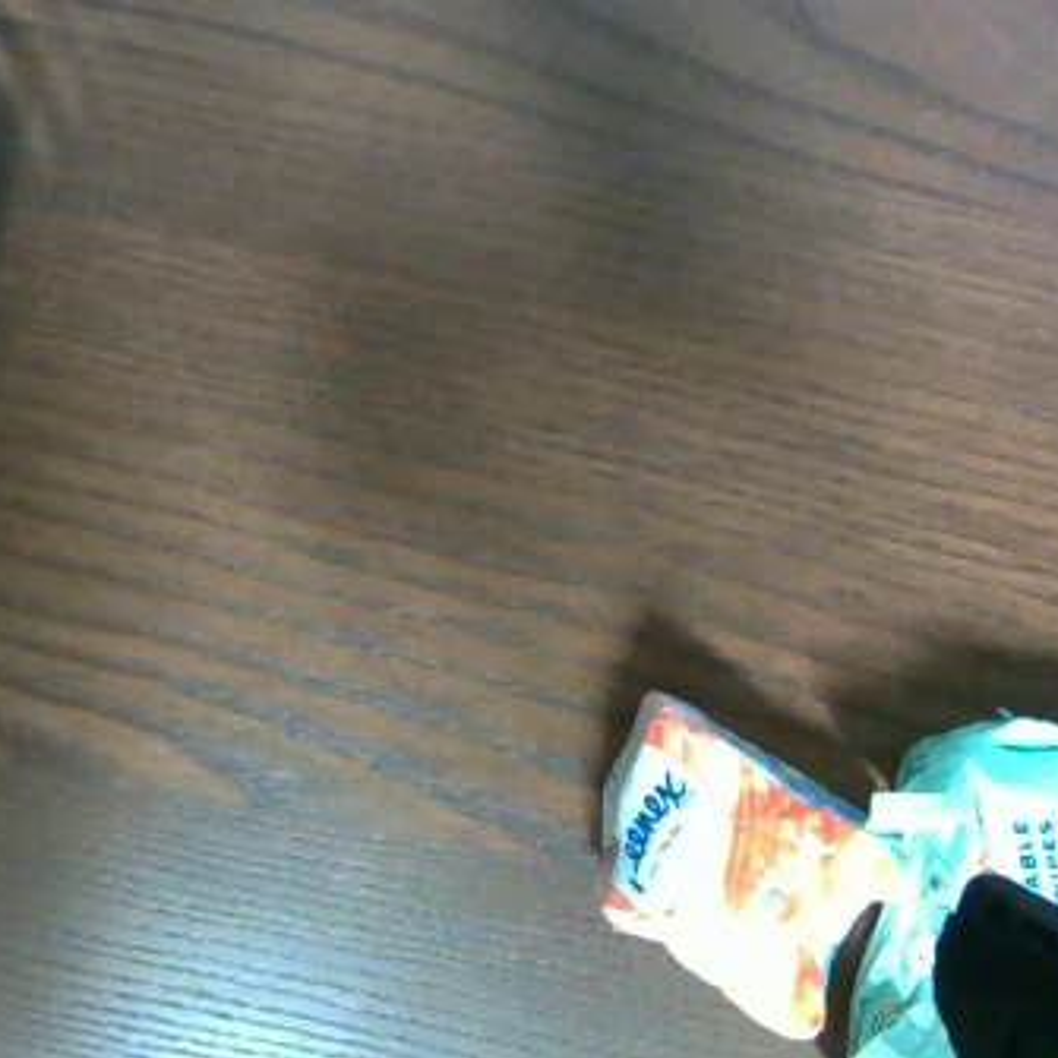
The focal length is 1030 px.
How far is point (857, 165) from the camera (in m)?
0.275
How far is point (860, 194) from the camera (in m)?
0.275
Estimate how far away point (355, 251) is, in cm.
27.0
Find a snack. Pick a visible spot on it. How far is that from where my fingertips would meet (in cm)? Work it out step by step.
Where the fingertips would meet: pixel (434, 933), depth ~ 9.5 cm
Snack: pixel (756, 870), depth ~ 21.6 cm
Ahead = object depth - fingertip depth = 21.6 - 9.5 = 12.1 cm
Right of the fingertips ~ 6.7 cm
Down from the fingertips ~ 2.9 cm
Distance = sqrt(ahead**2 + right**2 + down**2) = sqrt(12.1**2 + 6.7**2 + 2.9**2) = 14.1 cm
